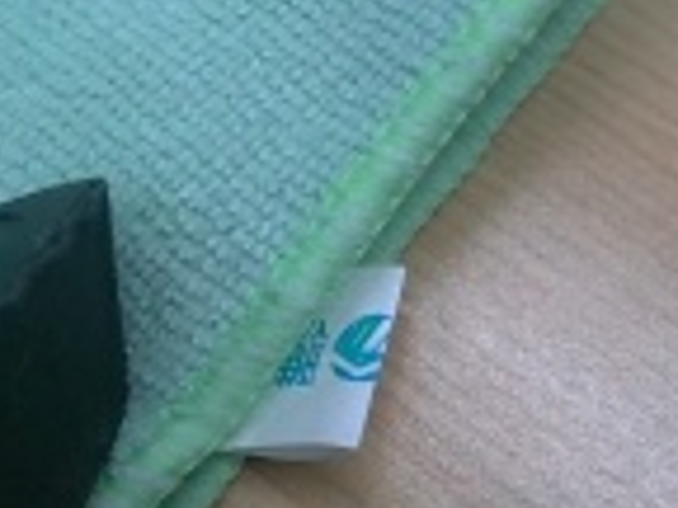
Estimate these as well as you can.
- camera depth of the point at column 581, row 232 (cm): 11
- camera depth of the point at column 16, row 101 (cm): 10
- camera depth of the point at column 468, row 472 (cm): 10
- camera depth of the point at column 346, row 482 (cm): 10
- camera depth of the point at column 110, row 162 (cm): 10
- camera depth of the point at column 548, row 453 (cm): 10
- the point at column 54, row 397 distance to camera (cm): 8
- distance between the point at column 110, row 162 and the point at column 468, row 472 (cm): 5
